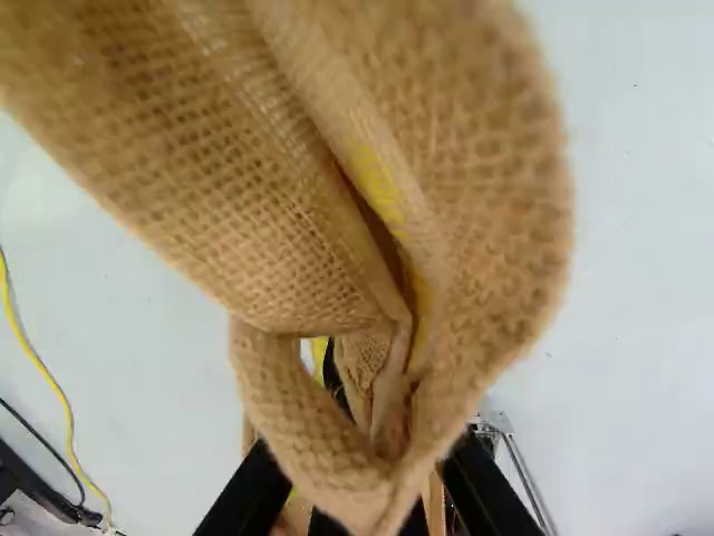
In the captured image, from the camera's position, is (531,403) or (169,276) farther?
(531,403)

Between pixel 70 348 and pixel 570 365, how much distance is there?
49.42 inches

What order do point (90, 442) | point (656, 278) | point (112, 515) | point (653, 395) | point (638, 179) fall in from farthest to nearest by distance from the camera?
point (112, 515) → point (90, 442) → point (653, 395) → point (656, 278) → point (638, 179)

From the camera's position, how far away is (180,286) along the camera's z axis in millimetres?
578

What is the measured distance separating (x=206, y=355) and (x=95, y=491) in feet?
3.08

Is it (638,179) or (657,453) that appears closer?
(638,179)

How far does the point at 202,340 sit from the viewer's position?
2.102ft

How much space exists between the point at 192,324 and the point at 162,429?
17.47 inches

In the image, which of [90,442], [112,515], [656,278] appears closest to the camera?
[656,278]

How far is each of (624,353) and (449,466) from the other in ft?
2.58

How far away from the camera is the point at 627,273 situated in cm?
53.5

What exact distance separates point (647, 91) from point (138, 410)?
52.52 inches

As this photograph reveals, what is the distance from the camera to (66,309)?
2.008ft

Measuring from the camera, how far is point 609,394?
68.5 cm

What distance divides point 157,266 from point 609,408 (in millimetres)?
1165

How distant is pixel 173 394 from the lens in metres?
0.73

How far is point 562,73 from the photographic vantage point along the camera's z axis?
393mm

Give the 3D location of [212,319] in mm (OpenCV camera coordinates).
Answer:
(-355, 95, 613)

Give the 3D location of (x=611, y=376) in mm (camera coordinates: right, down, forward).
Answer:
(612, 247, 659)

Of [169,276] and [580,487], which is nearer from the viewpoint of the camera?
[169,276]

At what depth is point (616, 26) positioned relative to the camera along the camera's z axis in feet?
1.19

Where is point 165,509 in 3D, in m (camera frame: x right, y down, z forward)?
(-0.780, 0.895, 1.002)

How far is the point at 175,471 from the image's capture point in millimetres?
891
